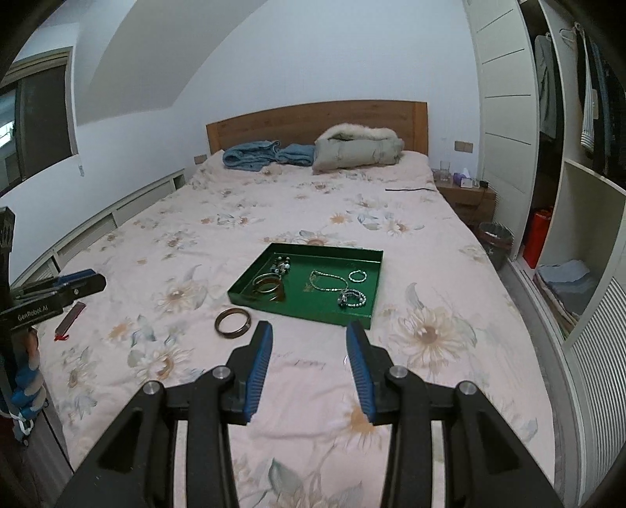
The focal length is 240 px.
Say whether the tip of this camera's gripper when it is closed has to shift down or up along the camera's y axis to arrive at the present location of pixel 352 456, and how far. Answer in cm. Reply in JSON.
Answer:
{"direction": "down", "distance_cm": 20.3}

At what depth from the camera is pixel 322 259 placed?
605mm

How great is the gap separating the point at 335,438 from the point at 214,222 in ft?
2.90

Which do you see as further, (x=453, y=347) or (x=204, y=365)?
(x=204, y=365)

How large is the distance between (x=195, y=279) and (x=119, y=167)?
172.2cm

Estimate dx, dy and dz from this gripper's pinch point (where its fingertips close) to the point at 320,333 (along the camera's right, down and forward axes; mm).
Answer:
(18, 86, 277)

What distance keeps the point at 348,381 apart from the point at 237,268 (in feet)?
1.34

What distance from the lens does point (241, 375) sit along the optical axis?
0.257 feet

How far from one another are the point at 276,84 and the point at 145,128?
1.25 metres

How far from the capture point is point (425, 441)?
46mm

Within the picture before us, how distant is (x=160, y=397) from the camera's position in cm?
6.0

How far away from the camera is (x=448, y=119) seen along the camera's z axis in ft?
4.45

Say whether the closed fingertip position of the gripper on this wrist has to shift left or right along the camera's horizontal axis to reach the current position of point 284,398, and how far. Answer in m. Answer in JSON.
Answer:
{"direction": "left", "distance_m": 0.038}

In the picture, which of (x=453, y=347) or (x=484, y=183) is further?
(x=484, y=183)

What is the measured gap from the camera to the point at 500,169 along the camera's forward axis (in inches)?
45.17

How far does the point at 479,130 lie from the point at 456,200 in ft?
2.37

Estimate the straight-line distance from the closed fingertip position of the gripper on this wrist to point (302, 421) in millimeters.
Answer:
231

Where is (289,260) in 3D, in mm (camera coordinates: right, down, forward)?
(-51, -6, 615)

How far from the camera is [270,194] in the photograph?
3.768ft

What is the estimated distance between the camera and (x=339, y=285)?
0.51 metres

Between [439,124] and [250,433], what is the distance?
79.49 inches

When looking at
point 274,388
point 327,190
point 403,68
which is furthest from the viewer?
point 403,68

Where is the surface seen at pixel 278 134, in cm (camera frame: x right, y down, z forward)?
(-25.0, -103.7, 172.5)

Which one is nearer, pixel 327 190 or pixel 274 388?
pixel 274 388

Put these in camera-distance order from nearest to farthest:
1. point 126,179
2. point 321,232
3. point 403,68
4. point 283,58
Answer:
point 321,232 → point 403,68 → point 283,58 → point 126,179

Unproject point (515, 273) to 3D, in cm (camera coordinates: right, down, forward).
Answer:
(120.9, 5.9, 102.4)

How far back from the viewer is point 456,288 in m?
0.44
